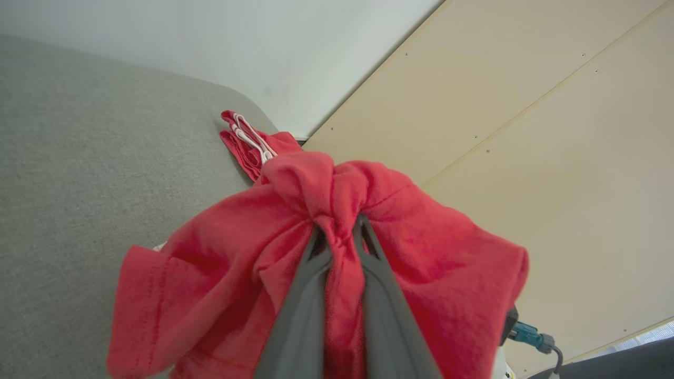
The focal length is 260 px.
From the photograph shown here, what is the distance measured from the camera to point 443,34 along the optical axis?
93.7 centimetres

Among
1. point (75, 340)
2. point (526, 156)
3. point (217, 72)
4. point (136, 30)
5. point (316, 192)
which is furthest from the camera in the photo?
point (526, 156)

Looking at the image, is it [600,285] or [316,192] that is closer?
[316,192]

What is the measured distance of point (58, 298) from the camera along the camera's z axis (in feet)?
0.50

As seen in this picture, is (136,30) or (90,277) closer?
(90,277)

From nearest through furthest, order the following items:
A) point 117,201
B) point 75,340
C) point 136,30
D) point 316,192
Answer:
1. point 316,192
2. point 75,340
3. point 117,201
4. point 136,30

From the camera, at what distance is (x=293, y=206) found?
10.0 centimetres

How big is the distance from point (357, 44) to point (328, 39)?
175mm

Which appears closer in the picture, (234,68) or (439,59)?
(234,68)

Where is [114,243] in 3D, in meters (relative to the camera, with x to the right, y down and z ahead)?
(-0.168, 0.047, 0.194)

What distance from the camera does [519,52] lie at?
0.86 metres

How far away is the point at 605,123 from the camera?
2.442 ft

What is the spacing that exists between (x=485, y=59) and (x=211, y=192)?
1.00m

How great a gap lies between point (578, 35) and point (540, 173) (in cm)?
44.2

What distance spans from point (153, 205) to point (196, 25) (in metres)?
0.50

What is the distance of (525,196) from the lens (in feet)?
2.79

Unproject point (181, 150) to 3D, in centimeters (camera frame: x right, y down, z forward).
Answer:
(-18.6, -3.9, 31.6)

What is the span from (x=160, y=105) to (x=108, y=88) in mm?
58

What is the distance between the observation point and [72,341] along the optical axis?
14.5cm

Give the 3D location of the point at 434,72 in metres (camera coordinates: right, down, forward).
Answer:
(0.365, -0.403, 0.948)

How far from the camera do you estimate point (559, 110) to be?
31.87 inches

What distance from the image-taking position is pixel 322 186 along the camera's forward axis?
0.09 m

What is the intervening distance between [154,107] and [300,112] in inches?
35.97
